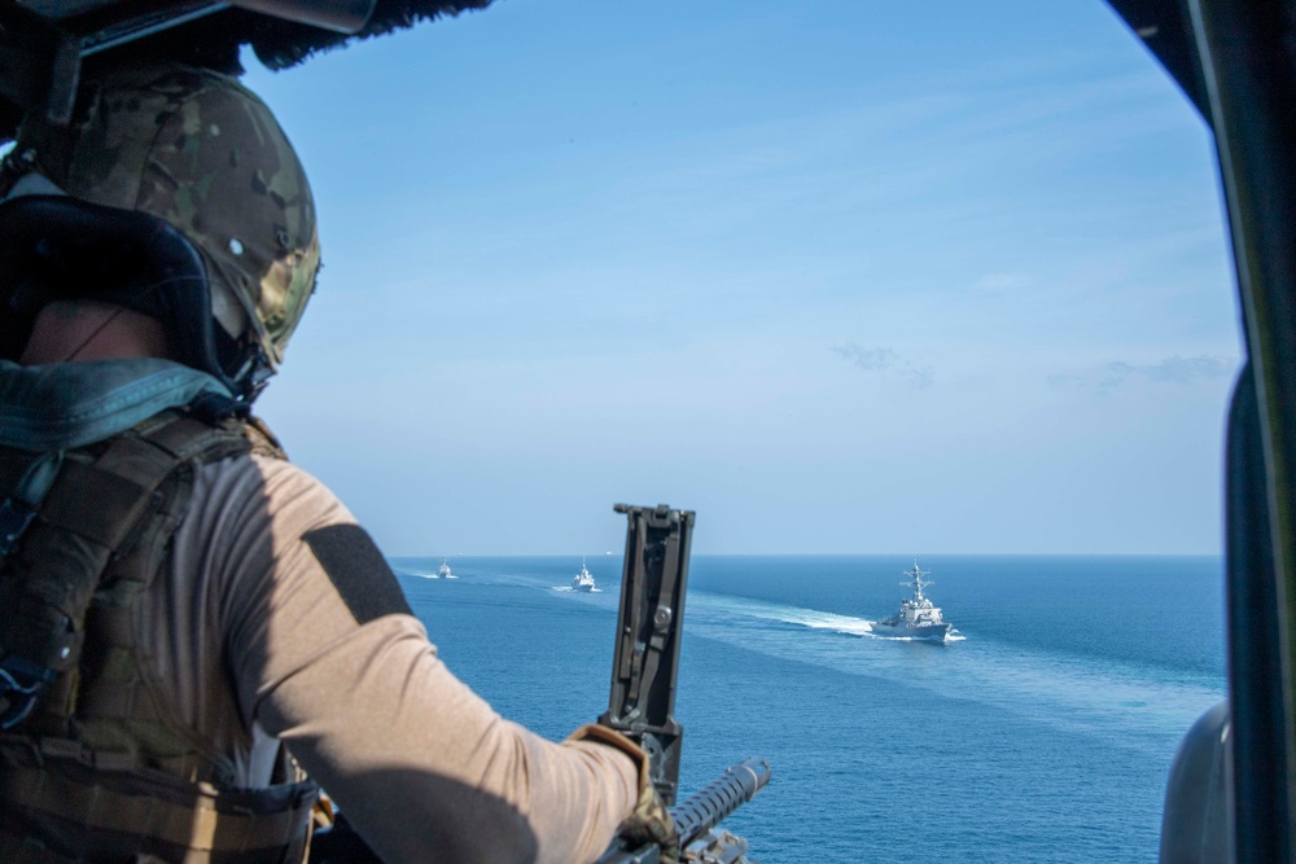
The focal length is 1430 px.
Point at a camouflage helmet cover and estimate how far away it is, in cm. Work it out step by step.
Location: (200, 181)
Endpoints: (93, 91), (314, 280)
Span in the image = sqrt((314 - 93)^2 + (280 - 91)^2) = 291 px
Physical span: about 23.8 cm
Distance from the camera = focal length * physical span / span in the image = 1430 * 23.8 / 291 = 117.0 cm
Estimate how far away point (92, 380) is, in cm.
106.1
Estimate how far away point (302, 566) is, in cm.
103.3
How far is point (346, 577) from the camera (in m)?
1.032
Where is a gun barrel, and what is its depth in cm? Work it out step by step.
Location: (719, 798)
Endpoints: (677, 829), (767, 762)
Span in the image = sqrt((767 - 677)^2 + (829 - 762)^2) = 112 px
Physical span: about 17.9 cm
Distance from the camera = focal length * physical span / span in the image = 1430 * 17.9 / 112 = 228.5 cm
